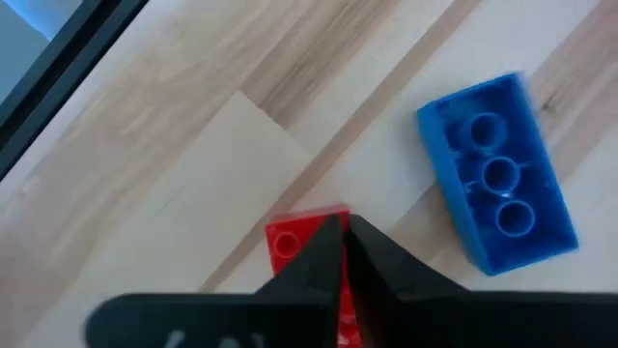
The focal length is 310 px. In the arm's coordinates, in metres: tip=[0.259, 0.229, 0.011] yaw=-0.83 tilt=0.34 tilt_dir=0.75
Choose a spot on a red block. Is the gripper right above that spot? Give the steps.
Red block: pixel (291, 228)
Spot straight below the gripper: (340, 218)
Offset right in the image ≈ -0.018 m
Offset up in the image ≈ 0.000 m
Image right, in the arm's axes = (cos(yaw), sin(yaw)) = (cos(-0.83), sin(-0.83)) = (0.675, -0.738)
Image up, in the arm's axes = (-sin(yaw), cos(yaw)) = (0.738, 0.675)
Move = offset right × image right + offset up × image up = -0.018 × (0.675, -0.738) + 0.000 × (0.738, 0.675) = (-0.012, 0.013) m
Goal = tip + move = (0.259, 0.229) + (-0.012, 0.013) = (0.247, 0.242) m
Length of the move = √((-0.012)² + 0.013²) = 0.018 m
Lined up (within 0.02 m)? 0.018 < 0.02, so yes
